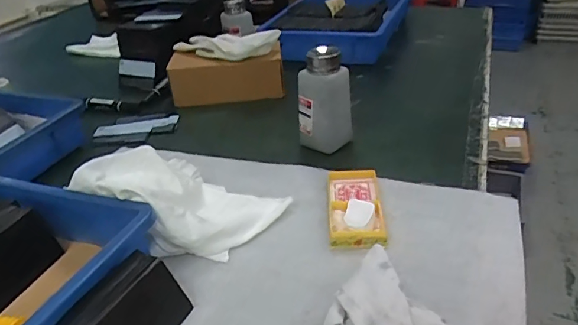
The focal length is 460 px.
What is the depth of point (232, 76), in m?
0.739
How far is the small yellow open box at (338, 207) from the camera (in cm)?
48.2
